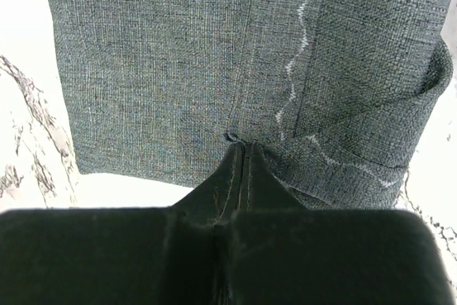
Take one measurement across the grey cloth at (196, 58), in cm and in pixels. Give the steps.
Real size ≈ 16.4 cm
Edge pixels: (57, 58), (449, 58)
Size in pixels = 449 - 57 = 392 px
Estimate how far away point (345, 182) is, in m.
0.13
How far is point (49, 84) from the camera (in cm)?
17.8
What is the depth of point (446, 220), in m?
0.15
